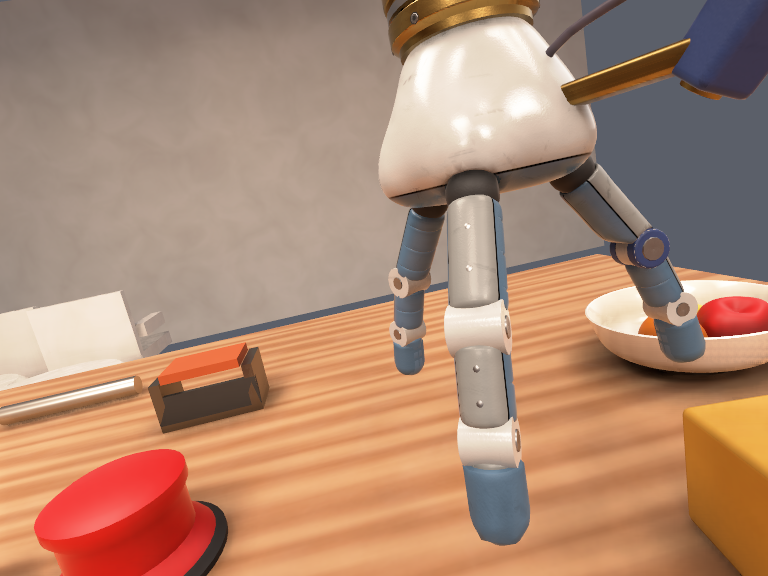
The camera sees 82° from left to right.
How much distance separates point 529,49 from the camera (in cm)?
15.3

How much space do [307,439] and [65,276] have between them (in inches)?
188.63

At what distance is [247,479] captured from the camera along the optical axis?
36.3cm

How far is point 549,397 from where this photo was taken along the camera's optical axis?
39.4 cm

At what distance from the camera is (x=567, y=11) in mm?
4399

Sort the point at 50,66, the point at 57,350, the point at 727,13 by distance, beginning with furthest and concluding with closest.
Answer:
the point at 50,66 → the point at 57,350 → the point at 727,13

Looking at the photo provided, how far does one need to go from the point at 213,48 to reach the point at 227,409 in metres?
4.438

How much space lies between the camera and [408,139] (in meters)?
0.162

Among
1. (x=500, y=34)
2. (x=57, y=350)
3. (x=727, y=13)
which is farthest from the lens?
(x=57, y=350)

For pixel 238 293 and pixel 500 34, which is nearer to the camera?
pixel 500 34

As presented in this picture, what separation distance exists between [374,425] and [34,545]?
0.902 feet

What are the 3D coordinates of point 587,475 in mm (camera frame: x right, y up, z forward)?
(134, -123, 290)

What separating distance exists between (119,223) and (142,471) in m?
4.586

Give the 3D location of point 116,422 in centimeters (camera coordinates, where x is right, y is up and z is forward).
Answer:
(-32.7, -16.4, 53.8)

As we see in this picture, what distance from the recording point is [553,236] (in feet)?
15.756

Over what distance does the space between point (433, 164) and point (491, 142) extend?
0.82 inches

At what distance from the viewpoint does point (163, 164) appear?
4.123m

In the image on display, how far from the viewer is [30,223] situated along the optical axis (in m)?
4.053

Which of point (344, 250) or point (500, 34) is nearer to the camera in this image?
point (500, 34)

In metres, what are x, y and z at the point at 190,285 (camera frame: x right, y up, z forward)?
(-1.912, 0.025, 4.352)

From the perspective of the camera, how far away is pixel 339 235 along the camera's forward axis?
4472 mm

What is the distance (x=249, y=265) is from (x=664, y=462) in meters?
4.398

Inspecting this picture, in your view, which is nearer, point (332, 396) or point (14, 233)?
point (332, 396)
